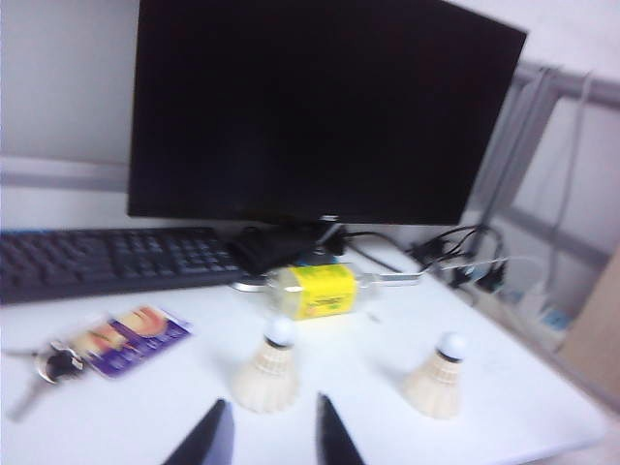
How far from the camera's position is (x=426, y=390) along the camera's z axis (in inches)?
17.95

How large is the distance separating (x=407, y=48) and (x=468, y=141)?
0.200 metres

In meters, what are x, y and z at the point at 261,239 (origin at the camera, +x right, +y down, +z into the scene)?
(-0.085, 0.009, 0.651)

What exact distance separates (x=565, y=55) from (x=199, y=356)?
2.848 feet

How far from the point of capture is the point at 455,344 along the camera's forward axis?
444 mm

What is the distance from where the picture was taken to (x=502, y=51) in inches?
25.78

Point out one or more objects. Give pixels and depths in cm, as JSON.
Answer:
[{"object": "card", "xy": [131, 337], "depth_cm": 44.7}, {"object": "keyboard", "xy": [107, 257], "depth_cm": 53.1}]

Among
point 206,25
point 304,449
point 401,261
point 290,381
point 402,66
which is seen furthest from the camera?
point 401,261

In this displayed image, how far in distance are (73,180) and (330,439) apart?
0.580m

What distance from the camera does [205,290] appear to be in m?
0.566

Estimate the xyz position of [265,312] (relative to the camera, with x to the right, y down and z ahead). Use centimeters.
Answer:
(-6.6, 9.9, 55.3)

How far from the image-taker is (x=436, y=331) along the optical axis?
0.609m

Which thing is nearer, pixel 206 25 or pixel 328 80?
pixel 206 25

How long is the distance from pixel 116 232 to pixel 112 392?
0.848 ft

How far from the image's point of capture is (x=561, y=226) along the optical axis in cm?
85.3

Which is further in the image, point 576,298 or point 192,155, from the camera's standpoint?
point 576,298

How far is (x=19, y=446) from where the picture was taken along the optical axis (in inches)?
12.77

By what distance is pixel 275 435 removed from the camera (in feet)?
1.282
